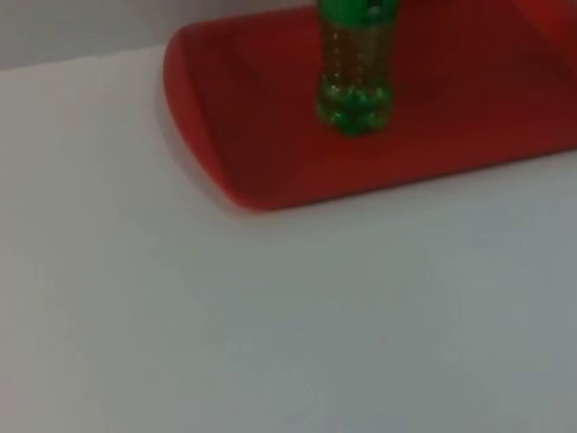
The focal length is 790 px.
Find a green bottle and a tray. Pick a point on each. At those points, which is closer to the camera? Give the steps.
Green bottle: at (356, 26), depth ≈ 56.1 cm
Tray: at (502, 80), depth ≈ 68.9 cm
Depths: 56.1 < 68.9
Answer: green bottle
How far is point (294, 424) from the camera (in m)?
0.467
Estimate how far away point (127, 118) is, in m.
0.655
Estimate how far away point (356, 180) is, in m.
0.596
